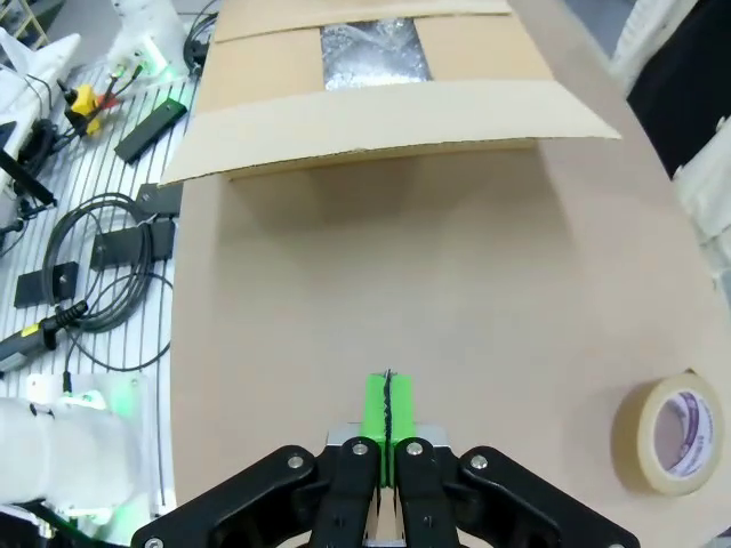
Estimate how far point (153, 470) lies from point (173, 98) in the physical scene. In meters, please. About 0.672m, straight-line.
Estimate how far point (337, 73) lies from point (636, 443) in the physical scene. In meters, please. About 0.441m, straight-line.
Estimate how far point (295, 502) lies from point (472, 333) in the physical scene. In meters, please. About 0.289m, straight-line.
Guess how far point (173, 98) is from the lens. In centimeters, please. About 71.0cm.
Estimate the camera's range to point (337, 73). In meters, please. Roughly 0.387m from the viewpoint.
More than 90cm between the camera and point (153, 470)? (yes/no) no
